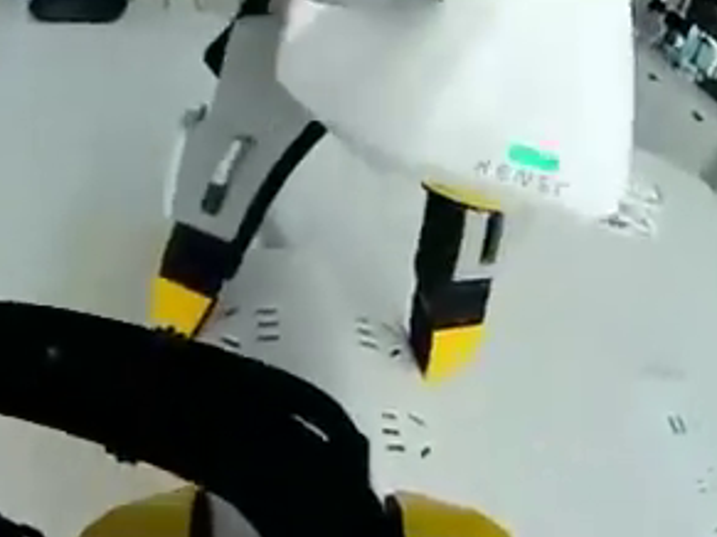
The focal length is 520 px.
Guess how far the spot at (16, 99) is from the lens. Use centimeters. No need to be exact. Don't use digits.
Twenty-nine centimetres
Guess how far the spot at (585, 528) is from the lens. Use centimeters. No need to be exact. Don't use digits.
Twenty-one centimetres
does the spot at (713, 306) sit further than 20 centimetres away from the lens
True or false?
True
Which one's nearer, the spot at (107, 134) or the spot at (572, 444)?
The spot at (572, 444)
